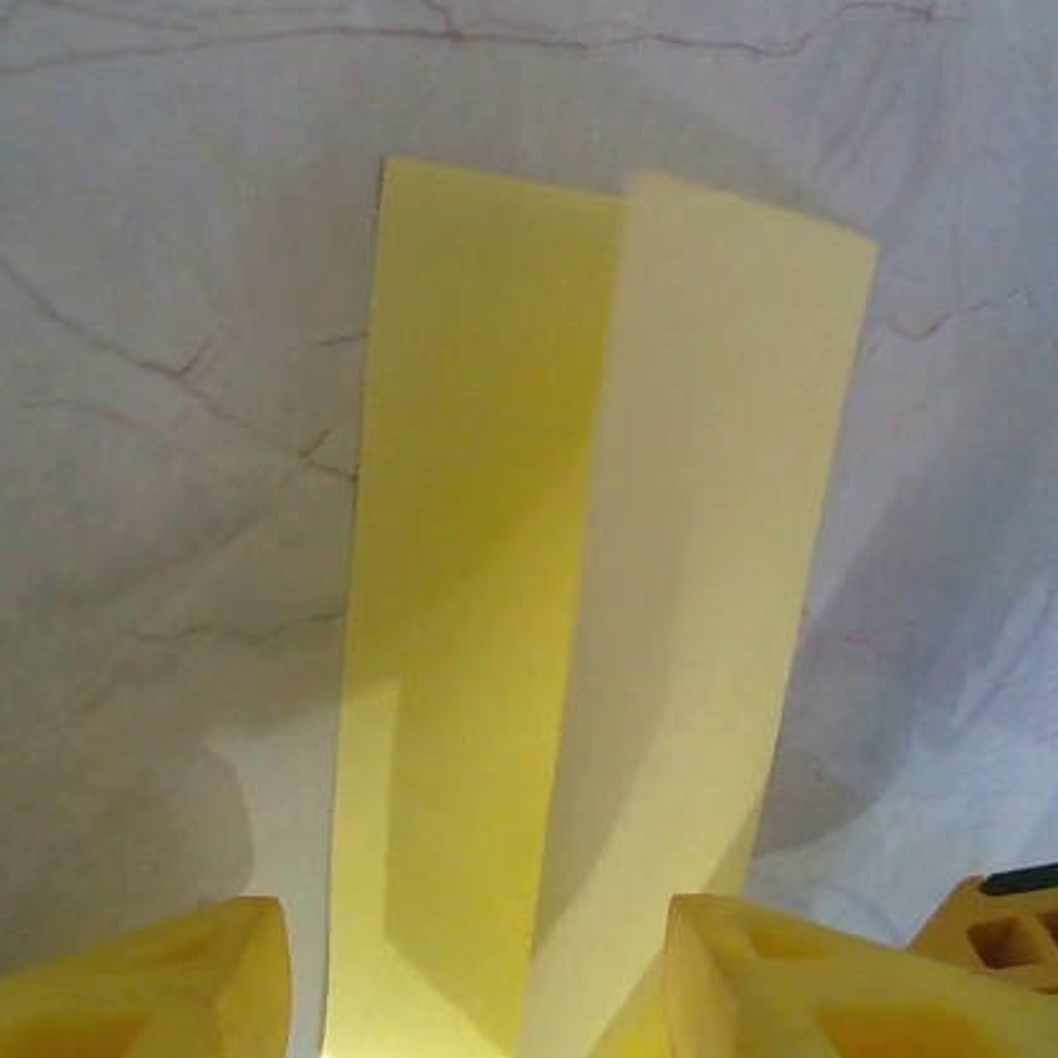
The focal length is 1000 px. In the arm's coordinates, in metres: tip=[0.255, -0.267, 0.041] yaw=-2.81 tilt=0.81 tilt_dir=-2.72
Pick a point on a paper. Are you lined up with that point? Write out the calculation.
Paper: pixel (494, 942)
Going straight down, the gripper lands at: (341, 858)
Offset right in the image ≈ 0.008 m
Offset up in the image ≈ -0.007 m
Image right, in the arm's axes = (cos(yaw), sin(yaw)) = (cos(-2.81), sin(-2.81)) = (-0.946, -0.326)
Image up, in the arm's axes = (-sin(yaw), cos(yaw)) = (0.326, -0.946)
Move = offset right * image right + offset up * image up = 0.008 * (-0.946, -0.326) + (-0.007) * (0.326, -0.946) = (-0.010, 0.004) m
New position = tip + move = (0.255, -0.267) + (-0.010, 0.004) = (0.245, -0.263) m
Length of the move = sqrt((-0.010)^2 + 0.004^2) = 0.011 m
Lined up (within 0.02 m)? 0.011 < 0.02, so yes
